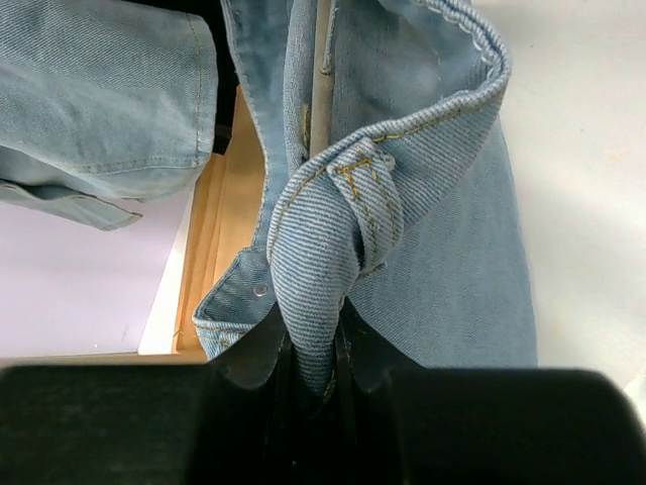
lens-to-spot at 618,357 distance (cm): 23.3
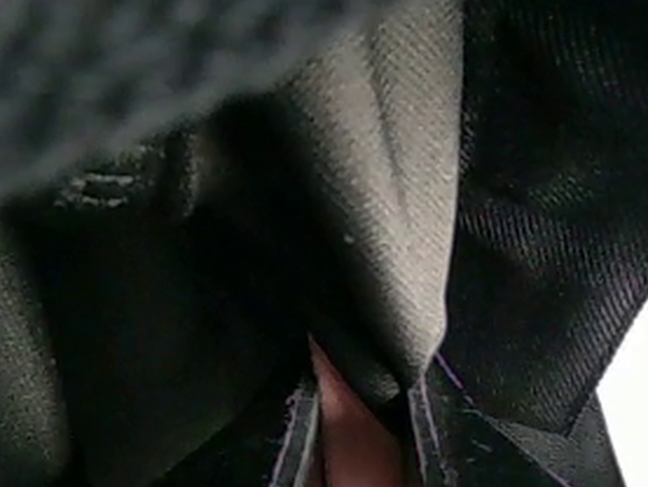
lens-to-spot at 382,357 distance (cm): 12.1
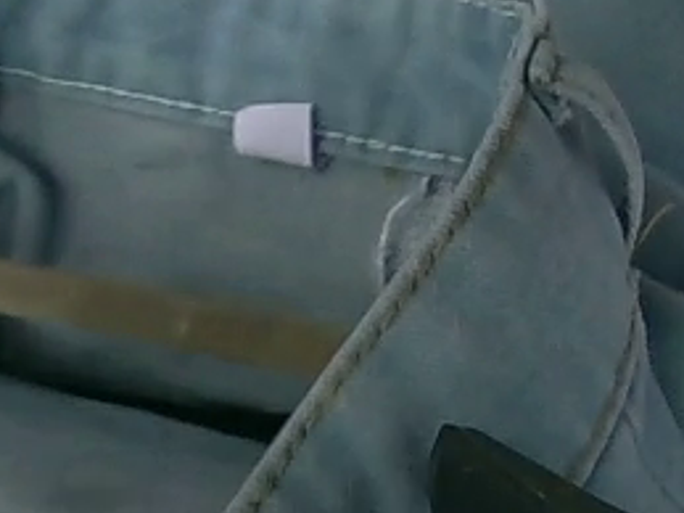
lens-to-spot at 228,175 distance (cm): 24.9
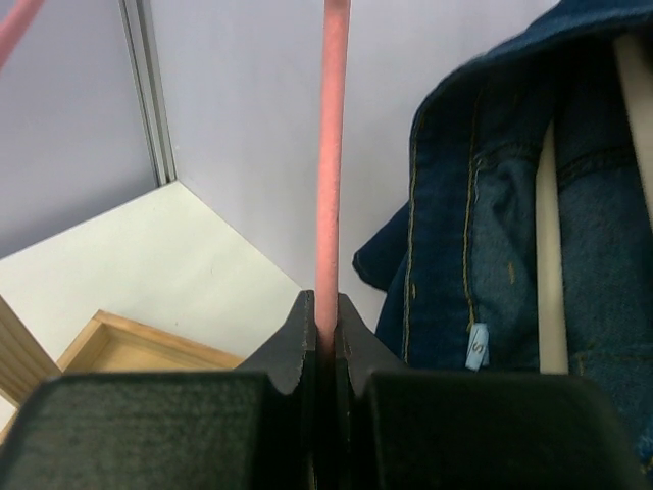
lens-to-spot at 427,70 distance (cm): 33.5
